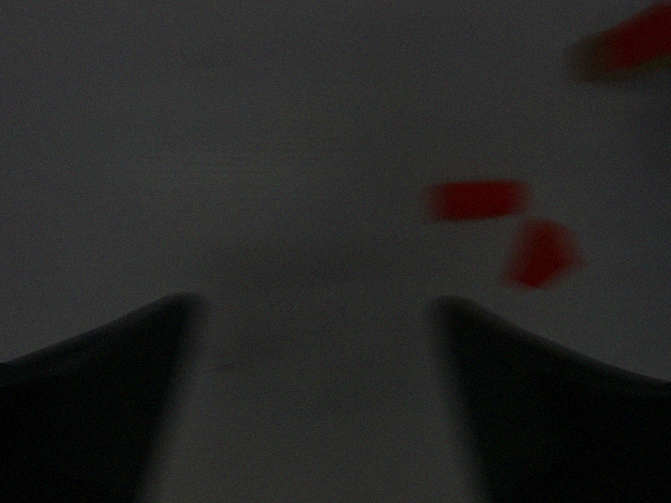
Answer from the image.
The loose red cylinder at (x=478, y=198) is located 15 centimetres from the end effector's fingertips.
